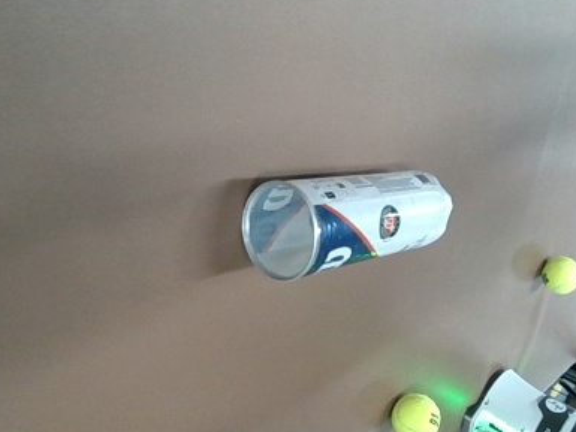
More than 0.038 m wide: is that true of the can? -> yes
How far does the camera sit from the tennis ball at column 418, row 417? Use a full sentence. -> In this image, the depth of the tennis ball at column 418, row 417 is roughly 0.776 m.
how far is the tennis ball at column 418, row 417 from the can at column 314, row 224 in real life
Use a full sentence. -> The segment joining the can at column 314, row 224 and the tennis ball at column 418, row 417 has a length of 0.449 m.
